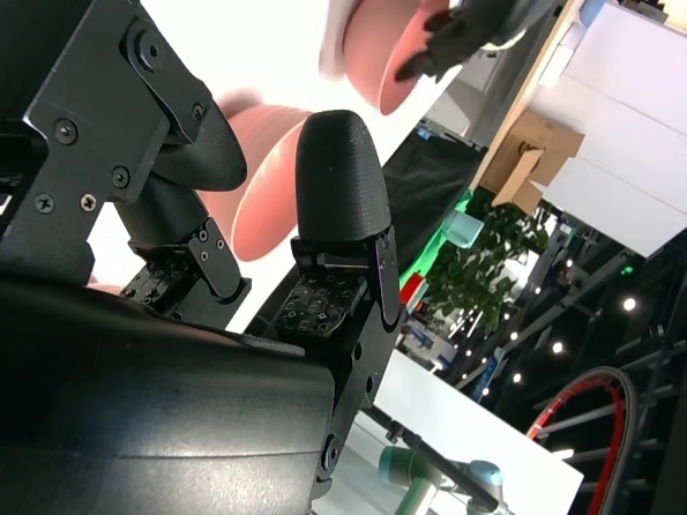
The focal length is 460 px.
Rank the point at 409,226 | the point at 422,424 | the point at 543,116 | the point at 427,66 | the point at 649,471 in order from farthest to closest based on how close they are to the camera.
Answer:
the point at 649,471 → the point at 543,116 → the point at 422,424 → the point at 409,226 → the point at 427,66

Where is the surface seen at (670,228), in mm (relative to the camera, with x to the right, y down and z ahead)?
(1745, -157, 2390)

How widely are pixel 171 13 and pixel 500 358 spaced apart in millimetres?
5821

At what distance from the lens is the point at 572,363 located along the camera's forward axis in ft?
17.410

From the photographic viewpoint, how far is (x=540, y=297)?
5.518 m

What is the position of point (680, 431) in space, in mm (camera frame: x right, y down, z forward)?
(2685, 1385, 3561)

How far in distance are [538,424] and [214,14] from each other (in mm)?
5785

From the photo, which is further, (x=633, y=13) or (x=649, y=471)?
(x=649, y=471)

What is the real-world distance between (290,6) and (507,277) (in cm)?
408.3

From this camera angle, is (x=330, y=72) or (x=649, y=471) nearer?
(x=330, y=72)

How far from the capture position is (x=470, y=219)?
115.7 centimetres

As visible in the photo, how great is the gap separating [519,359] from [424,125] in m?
4.925

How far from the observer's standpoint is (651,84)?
1917 millimetres

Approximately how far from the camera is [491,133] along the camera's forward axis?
214.1cm

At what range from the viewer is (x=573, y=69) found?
2.034 m

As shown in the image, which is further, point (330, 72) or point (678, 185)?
point (678, 185)

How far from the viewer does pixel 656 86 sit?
1912mm

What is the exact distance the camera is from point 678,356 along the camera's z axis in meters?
3.998

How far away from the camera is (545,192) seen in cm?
263.7

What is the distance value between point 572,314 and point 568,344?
0.359 meters

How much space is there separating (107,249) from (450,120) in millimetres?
2108

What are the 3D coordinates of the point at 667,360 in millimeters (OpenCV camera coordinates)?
(2915, 930, 4020)

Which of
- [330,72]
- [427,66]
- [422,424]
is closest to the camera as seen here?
[427,66]
